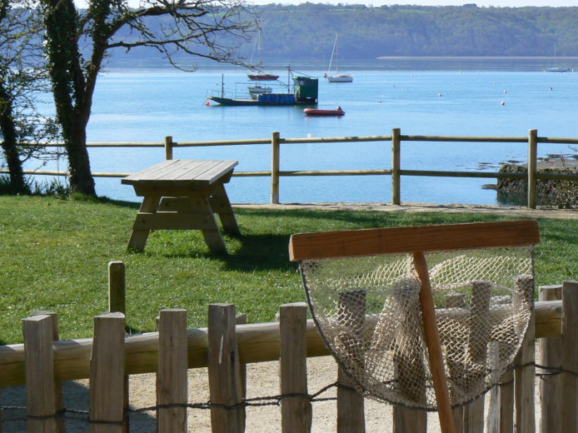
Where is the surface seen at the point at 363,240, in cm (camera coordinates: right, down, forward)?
(18, 6, 232)

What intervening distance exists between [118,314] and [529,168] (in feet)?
43.0

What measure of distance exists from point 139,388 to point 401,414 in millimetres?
3013

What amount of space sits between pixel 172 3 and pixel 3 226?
20.9 feet

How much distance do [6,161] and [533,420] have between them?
1532 centimetres

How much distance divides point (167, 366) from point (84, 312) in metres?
4.69

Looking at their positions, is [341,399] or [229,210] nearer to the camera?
[341,399]

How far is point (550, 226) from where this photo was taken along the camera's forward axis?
37.7 feet

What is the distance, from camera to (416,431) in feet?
8.97

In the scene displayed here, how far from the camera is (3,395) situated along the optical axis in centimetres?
535

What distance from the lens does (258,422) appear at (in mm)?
4975

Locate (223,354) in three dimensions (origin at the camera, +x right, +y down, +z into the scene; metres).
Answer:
(-0.18, 0.38, 2.57)

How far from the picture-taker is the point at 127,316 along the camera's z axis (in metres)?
6.79

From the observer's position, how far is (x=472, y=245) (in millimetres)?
2388

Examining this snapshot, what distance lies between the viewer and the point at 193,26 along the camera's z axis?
16.4m

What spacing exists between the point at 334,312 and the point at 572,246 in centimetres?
789

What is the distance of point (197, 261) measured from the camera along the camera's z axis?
9.03m

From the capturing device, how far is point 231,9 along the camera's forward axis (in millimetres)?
16685

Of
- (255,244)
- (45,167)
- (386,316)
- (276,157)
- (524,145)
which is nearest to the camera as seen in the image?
(386,316)

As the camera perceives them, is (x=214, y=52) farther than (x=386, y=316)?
Yes

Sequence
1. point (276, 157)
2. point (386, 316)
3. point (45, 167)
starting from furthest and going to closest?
point (45, 167) > point (276, 157) > point (386, 316)

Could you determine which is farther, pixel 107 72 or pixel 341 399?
pixel 107 72

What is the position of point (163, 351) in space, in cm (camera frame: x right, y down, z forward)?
(-34, 36, 252)
